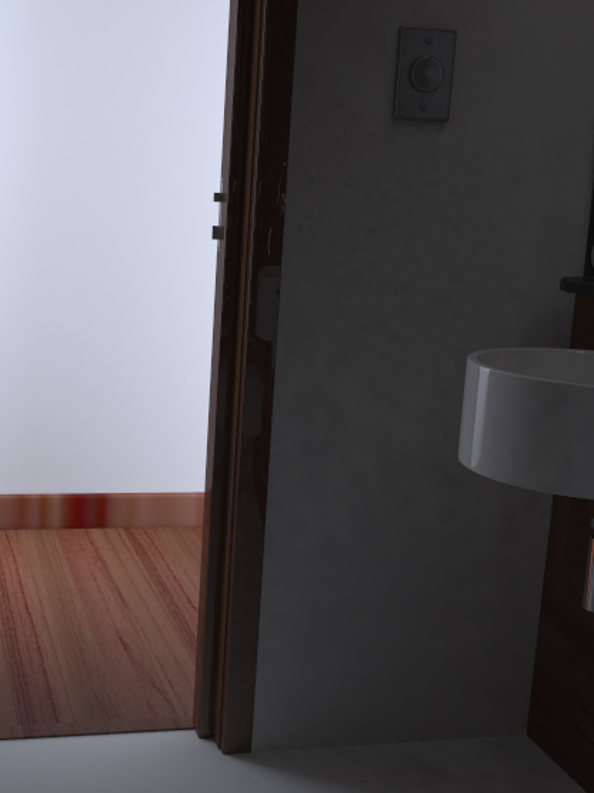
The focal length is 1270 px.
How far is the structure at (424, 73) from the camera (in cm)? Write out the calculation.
Edge pixels: (428, 28), (421, 120)
Actual size ≈ 16.8 cm
Apparent size = √((428 - 421)² + (120 - 28)²) = 92 px
Depth = focal length × actual size / apparent size = 1270 × 16.8 / 92 = 231.9 cm
